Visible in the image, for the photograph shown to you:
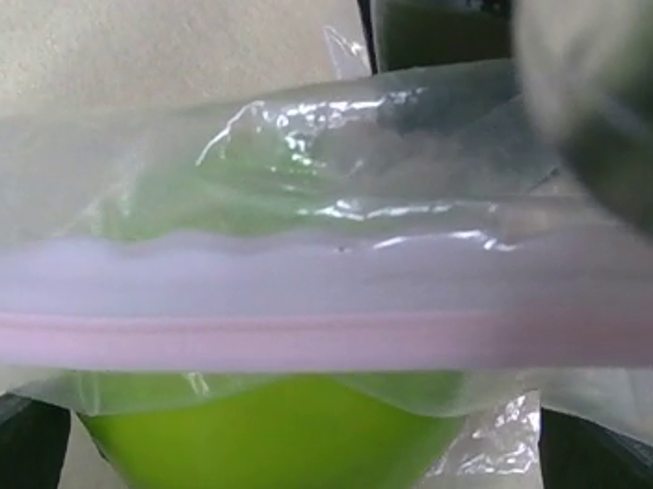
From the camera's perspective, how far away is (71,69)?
220 millimetres

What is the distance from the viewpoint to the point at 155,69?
224mm

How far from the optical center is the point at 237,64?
22.9cm

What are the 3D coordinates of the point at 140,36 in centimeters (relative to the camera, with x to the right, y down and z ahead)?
(-5.2, -5.8, 22.7)

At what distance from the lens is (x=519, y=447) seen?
201 mm

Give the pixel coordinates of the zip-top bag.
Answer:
[157, 196]

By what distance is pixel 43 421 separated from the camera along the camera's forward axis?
13.6 cm

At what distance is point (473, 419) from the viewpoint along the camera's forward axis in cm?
20.2

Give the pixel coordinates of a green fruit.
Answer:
(265, 463)

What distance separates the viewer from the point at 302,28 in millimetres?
237

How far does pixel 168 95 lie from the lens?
0.729 feet
